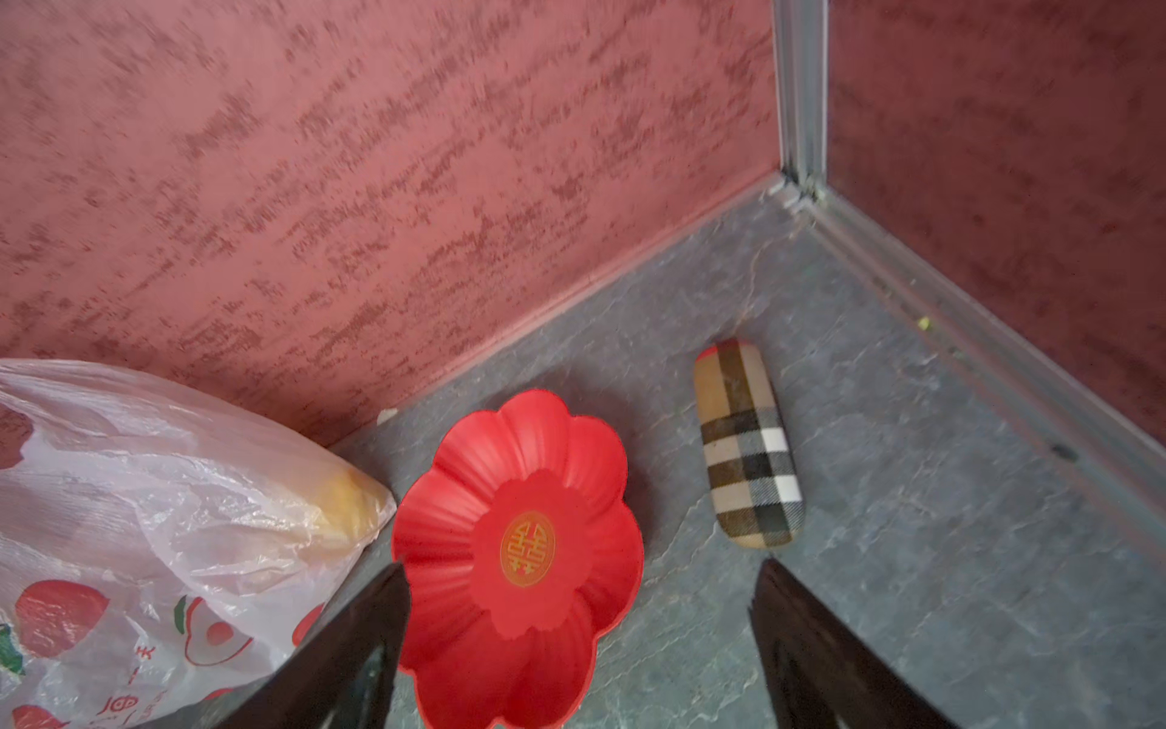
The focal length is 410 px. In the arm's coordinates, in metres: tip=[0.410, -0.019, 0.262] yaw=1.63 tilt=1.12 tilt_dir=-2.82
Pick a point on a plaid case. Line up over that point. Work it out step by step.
Plaid case: pixel (747, 442)
Where the gripper would land: (751, 633)
Offset right in the picture ≈ 0.028 m
Offset up in the picture ≈ 0.114 m
Picture right, in the arm's axes = (cos(yaw), sin(yaw)) = (cos(1.63), sin(1.63)) = (-0.059, 0.998)
Picture up, in the arm's axes = (-sin(yaw), cos(yaw)) = (-0.998, -0.059)
Move = offset right × picture right + offset up × picture up = 0.028 × (-0.059, 0.998) + 0.114 × (-0.998, -0.059) = (-0.115, 0.021) m
Target = tip + move = (0.410, -0.019) + (-0.115, 0.021) = (0.295, 0.002) m
Distance to move = √((-0.115)² + 0.021²) = 0.117 m
Already lined up (within 0.02 m)? 0.117 ≥ 0.02, so no
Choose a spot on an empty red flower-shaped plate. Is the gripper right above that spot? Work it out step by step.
Empty red flower-shaped plate: pixel (524, 480)
Where the gripper would land: (751, 633)
Offset right in the picture ≈ -0.199 m
Offset up in the picture ≈ 0.128 m
Picture right, in the arm's axes = (cos(yaw), sin(yaw)) = (cos(1.63), sin(1.63)) = (-0.059, 0.998)
Picture up, in the arm's axes = (-sin(yaw), cos(yaw)) = (-0.998, -0.059)
Move = offset right × picture right + offset up × picture up = -0.199 × (-0.059, 0.998) + 0.128 × (-0.998, -0.059) = (-0.116, -0.206) m
Target = tip + move = (0.410, -0.019) + (-0.116, -0.206) = (0.294, -0.225) m
Distance to move = √((-0.116)² + (-0.206)²) = 0.236 m
Lined up (within 0.02 m)? 0.236 ≥ 0.02, so no
